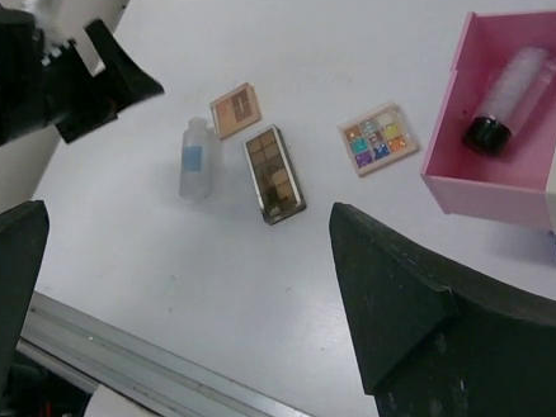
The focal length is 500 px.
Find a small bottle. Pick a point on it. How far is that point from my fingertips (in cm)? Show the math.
Where the fingertips would meet: at (185, 213), depth ≈ 14.9 cm
Small bottle: at (522, 83), depth ≈ 38.9 cm
Ahead = object depth - fingertip depth = 38.9 - 14.9 = 24.0 cm
Right of the fingertips ≈ 25.6 cm
Down from the fingertips ≈ -7.2 cm
Distance = √(ahead² + right² + down²) = √(24.0² + 25.6² + (-7.2)²) = 35.8 cm
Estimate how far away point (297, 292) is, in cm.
53.6
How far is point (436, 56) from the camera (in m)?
0.573
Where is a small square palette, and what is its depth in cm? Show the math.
Pixel: (378, 140)
Opposite edges: (348, 152), (406, 125)
Apparent size = √((406 - 348)² + (152 - 125)²) = 64 px
Actual size ≈ 6.9 cm
Distance from the camera = focal length × actual size / apparent size = 500 × 6.9 / 64 = 53.9 cm
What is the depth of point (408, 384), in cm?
9.2
